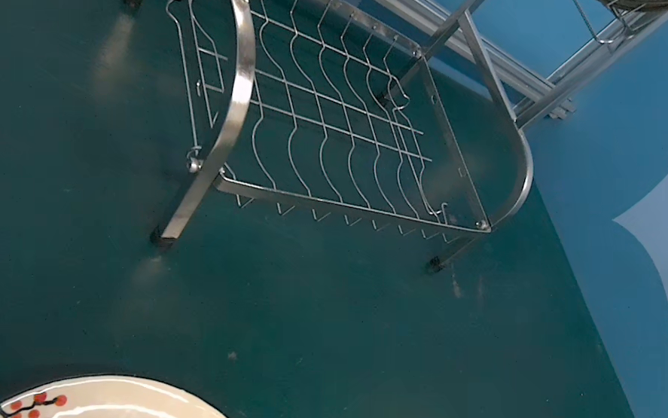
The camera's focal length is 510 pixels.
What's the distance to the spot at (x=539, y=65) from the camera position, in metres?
0.871

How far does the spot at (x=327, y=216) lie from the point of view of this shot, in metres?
0.486

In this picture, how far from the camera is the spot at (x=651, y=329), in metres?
0.725

